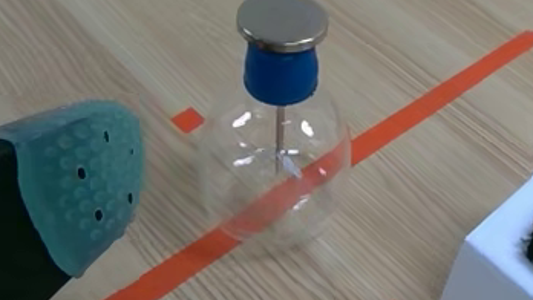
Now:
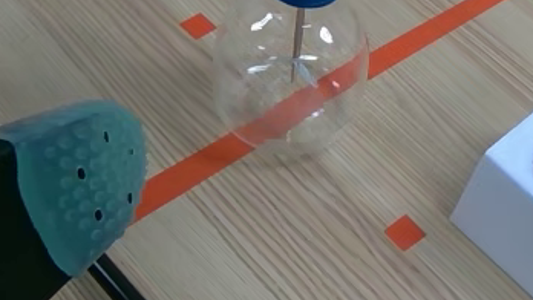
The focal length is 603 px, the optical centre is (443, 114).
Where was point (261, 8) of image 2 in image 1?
[242, 106]
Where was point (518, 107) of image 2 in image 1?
[507, 183]
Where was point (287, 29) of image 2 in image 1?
[269, 124]
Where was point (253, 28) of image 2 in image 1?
[235, 125]
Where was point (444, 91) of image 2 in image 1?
[432, 171]
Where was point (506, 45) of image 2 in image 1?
[493, 120]
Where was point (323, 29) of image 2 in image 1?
[304, 123]
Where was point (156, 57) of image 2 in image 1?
[147, 154]
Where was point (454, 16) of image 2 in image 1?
[441, 94]
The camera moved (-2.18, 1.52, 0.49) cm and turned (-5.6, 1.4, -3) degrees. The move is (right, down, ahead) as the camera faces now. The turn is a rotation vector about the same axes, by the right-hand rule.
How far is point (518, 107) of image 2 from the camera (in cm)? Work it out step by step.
In image 1: (507, 183)
Lens distortion: small
Without the rotation = (507, 183) rotated by (5.6, -1.4, 3) degrees = (490, 127)
Parallax in x = 490 − 518 = -28 px
Pixels from centre = 490 − 443 = 47 px
Depth = (focal length × move right − pixels from centre × move ahead) / parallax = (603 × (-2.18) − 47 × 0.49) / (-28) = (-1314.54 − 23.03) / (-28) = -1337.57 / (-28) = 47.8 cm
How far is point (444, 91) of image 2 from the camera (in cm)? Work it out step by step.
In image 1: (432, 171)
Lens distortion: small
Without the rotation = (432, 171) rotated by (5.6, -1.4, 3) degrees = (416, 111)
Parallax in x = 416 − 444 = -28 px
Pixels from centre = 416 − 443 = -27 px
Depth = (focal length × move right − pixels from centre × move ahead) / parallax = (603 × (-2.18) − (-27) × 0.49) / (-28) = (-1314.54 − (-13.23)) / (-28) = -1301.31 / (-28) = 46.5 cm
